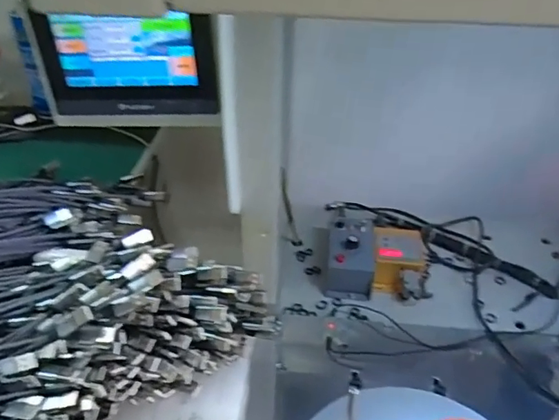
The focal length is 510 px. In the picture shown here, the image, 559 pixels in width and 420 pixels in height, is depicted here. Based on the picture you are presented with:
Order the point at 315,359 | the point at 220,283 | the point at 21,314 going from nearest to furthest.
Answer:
the point at 21,314 → the point at 220,283 → the point at 315,359

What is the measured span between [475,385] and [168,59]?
0.550m

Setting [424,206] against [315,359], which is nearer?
[315,359]

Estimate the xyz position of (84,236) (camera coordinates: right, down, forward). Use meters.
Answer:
(-0.219, 0.030, 0.569)

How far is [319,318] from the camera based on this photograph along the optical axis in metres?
0.732

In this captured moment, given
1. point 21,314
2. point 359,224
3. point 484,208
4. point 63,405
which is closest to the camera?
point 63,405

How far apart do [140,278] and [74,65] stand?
0.299m

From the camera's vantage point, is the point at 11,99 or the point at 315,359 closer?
the point at 315,359

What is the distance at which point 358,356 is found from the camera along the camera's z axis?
0.670 m

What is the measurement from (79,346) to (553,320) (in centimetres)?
64.2

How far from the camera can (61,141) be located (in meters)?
0.818

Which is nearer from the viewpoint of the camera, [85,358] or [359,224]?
[85,358]

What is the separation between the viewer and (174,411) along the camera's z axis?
0.455 meters

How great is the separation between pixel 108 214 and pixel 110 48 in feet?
0.662

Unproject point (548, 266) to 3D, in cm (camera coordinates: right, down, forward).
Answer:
(46.7, 9.9, 87.6)

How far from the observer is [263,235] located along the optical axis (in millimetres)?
625

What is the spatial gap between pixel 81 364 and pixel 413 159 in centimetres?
73.1

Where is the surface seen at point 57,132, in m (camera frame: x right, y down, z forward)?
(-0.366, -0.127, 0.833)

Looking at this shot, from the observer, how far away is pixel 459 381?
0.647 metres

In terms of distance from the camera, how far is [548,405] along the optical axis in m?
0.631

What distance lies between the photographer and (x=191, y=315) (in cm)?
47.3

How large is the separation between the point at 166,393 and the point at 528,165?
71.8 centimetres

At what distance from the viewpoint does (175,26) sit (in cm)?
56.5
